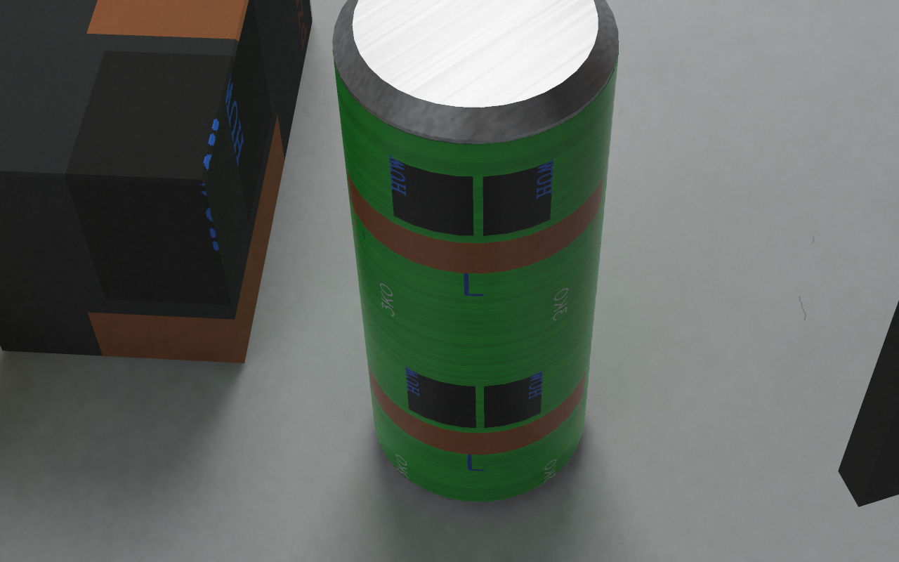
Is it pixel [586, 230] or pixel [807, 445] that's closer to the camera? Pretty sure it's pixel [586, 230].
Is it pixel [595, 331] or the can at [477, 228] that's closer to the camera? Pretty sure it's the can at [477, 228].
Is it pixel [100, 4] or pixel [564, 76] that's closer to the camera? Pretty sure it's pixel [564, 76].
Is it pixel [450, 406] or pixel [578, 46] that's closer to the camera? Pretty sure it's pixel [578, 46].
I want to know how far pixel [100, 4] is from pixel [578, 46]. [inches] My estimate is 6 inches.
What's the as-the-crow-flies distance from pixel [450, 406] to pixel [586, 230] (inches)? Just about 2 inches.
How far would I have to move to get from pixel [564, 76] to pixel [595, 331] in a straight line (inches)? That's roughly 6 inches.
